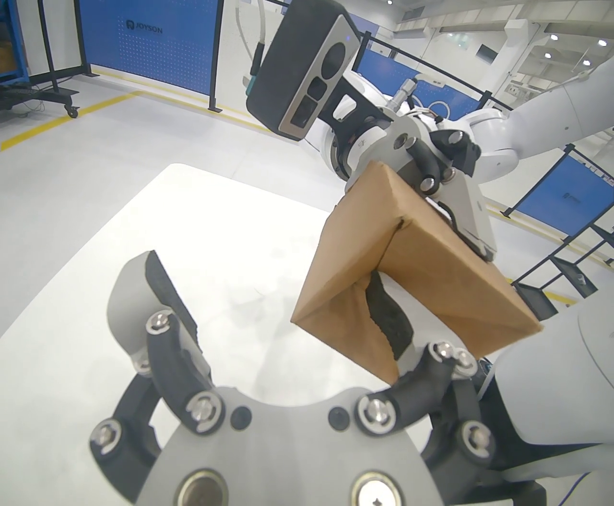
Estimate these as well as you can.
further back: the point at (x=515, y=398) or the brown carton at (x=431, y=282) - the point at (x=515, y=398)
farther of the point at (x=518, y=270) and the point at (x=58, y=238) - the point at (x=518, y=270)
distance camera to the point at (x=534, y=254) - 8.3 ft
